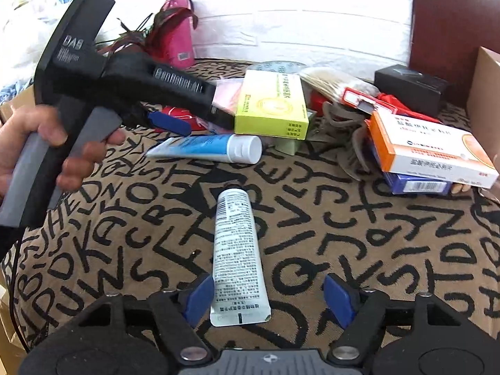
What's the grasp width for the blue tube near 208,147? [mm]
25 mm
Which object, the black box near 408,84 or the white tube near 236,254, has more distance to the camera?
the black box
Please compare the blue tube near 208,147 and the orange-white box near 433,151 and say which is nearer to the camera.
the orange-white box
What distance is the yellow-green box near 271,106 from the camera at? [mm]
230 mm
